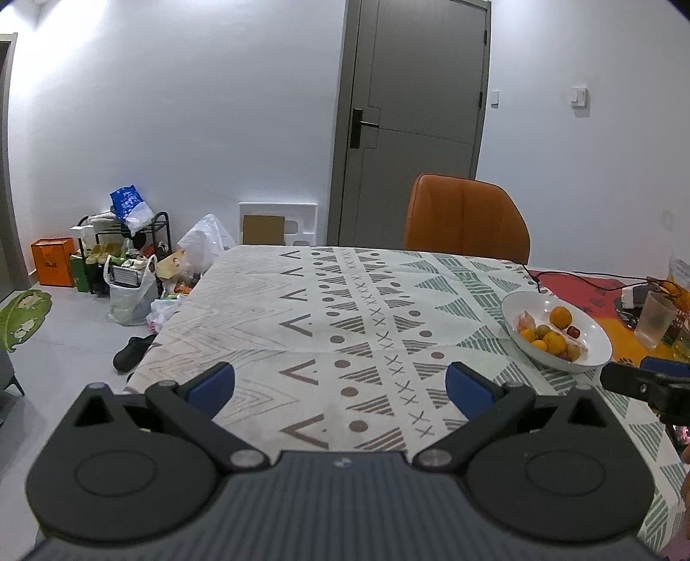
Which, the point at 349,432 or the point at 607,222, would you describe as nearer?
the point at 349,432

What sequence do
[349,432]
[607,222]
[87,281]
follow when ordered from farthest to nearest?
[87,281]
[607,222]
[349,432]

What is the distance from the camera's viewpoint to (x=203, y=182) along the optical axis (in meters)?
1.697

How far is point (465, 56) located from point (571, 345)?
1.887 metres

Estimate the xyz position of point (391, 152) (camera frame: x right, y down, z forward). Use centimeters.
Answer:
(28.5, -78.7, 172.6)

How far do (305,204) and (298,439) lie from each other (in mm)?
1667

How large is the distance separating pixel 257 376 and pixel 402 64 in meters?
1.847

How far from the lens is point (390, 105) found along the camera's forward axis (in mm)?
1600

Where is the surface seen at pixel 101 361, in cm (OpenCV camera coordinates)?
(-120.0, 36.4, 123.5)

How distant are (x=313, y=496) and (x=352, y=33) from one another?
197.7cm

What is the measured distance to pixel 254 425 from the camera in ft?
0.898

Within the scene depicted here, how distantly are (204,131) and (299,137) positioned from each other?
562mm

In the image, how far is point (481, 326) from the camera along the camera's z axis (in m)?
0.454

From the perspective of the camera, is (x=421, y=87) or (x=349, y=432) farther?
(x=421, y=87)

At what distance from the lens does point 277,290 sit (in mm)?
509

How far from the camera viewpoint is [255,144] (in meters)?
1.641

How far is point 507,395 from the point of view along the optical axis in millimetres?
84

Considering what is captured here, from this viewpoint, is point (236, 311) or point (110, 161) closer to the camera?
point (236, 311)

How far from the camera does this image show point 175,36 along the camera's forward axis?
1.244 meters

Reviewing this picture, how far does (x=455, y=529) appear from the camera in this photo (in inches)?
1.54

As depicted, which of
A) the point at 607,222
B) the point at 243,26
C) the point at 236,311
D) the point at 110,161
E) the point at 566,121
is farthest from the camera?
the point at 110,161

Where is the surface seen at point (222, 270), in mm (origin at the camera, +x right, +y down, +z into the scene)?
(-218, -33, 557)

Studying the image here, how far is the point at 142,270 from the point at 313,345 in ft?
4.921
